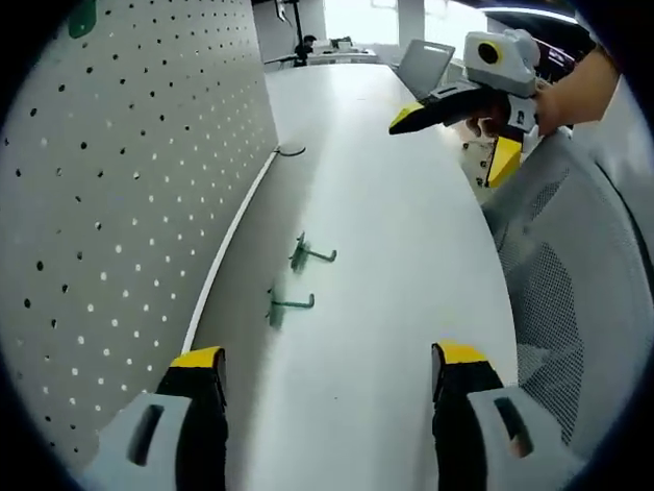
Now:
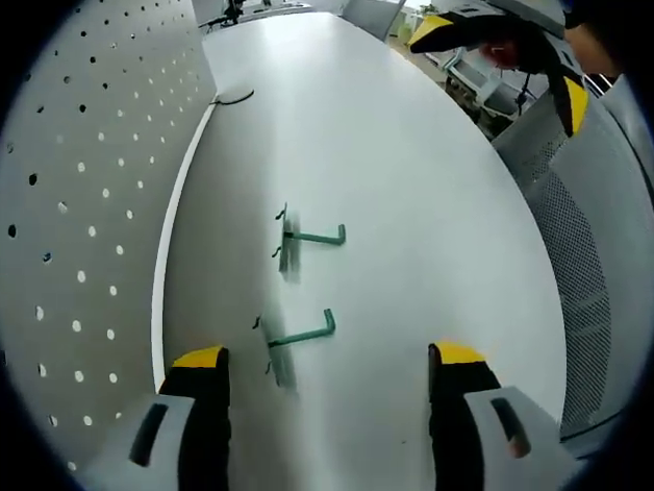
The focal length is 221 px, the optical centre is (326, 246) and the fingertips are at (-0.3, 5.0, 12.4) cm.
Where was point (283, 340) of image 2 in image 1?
[281, 302]
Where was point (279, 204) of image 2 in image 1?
[299, 232]
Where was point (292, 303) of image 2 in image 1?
[292, 286]
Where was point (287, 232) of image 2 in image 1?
[300, 248]
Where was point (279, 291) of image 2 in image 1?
[287, 278]
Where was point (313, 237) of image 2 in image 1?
[316, 253]
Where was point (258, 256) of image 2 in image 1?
[280, 257]
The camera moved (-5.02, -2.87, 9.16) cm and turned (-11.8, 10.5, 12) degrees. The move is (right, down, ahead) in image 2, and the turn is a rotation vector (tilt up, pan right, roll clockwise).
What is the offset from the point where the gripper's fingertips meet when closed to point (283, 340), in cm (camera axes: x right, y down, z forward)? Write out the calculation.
In image 1: (281, 302)
Lens distortion: small
Corrected for the turn = (281, 302) rotated by (11.8, -10.5, -12) degrees = (248, 270)
Parallax in y = 270 − 340 = -70 px
Pixels from centre = 270 − 246 = 24 px
Depth = (focal length × move down − pixels from centre × move ahead) ÷ parallax = (221 × (-2.87) − 24 × 9.16) ÷ (-70) = (-634.27 − 219.84) ÷ (-70) = -854.11 ÷ (-70) = 12.2 cm
Right of the camera ≈ -2.6 cm
Down from the camera ≈ 5.6 cm
From the fingertips = (right, down, depth) − fingertips = (-2.6, 5.6, 12.2) − (-0.3, 5.0, 12.4) = (-2.3, 0.6, -0.2) cm
Between the fingers? maybe
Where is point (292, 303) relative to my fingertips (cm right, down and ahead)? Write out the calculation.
In image 1: (292, 286)
Lens distortion: small
Corrected for the turn = (292, 286) rotated by (11.8, -10.5, -12) degrees = (255, 252)
Parallax in y = 252 − 303 = -51 px
Pixels from centre = 252 − 246 = 6 px
Depth = (focal length × move down − pixels from centre × move ahead) ÷ parallax = (221 × (-2.87) − 6 × 9.16) ÷ (-51) = (-634.27 − 54.96) ÷ (-51) = -689.23 ÷ (-51) = 13.5 cm
Right of the camera ≈ -2.2 cm
Down from the camera ≈ 3.6 cm
From the fingertips = (right, down, depth) − fingertips = (-2.2, 3.6, 13.5) − (-0.3, 5.0, 12.4) = (-1.9, -1.4, 1.1) cm
Between the fingers? maybe
